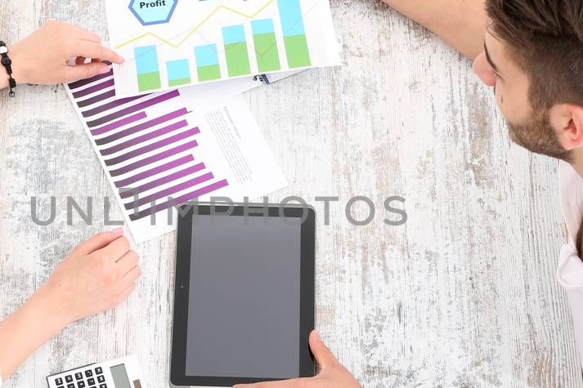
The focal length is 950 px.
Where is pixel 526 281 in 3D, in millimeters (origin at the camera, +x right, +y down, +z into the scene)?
(329, 124, 1372)

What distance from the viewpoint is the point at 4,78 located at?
4.63 ft

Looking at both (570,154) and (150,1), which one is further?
(150,1)

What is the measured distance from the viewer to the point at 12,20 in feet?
4.84

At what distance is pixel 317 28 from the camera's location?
1.48m

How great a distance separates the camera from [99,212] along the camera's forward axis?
138 cm

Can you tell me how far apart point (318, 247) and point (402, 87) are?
29 centimetres

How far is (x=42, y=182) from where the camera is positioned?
4.55ft

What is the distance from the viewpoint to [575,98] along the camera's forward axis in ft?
3.91

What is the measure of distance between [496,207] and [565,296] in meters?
0.16

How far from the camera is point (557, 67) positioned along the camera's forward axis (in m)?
1.19

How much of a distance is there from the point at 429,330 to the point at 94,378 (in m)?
0.47

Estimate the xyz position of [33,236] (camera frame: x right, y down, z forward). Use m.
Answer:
(-0.37, 0.06, 1.36)

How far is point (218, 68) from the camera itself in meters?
1.44

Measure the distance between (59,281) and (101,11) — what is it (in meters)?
0.45

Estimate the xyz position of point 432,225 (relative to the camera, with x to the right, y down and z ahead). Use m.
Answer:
(0.20, 0.05, 1.40)

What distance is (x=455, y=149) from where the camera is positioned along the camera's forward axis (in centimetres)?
144

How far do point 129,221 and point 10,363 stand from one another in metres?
0.27

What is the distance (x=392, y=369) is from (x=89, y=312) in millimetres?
423
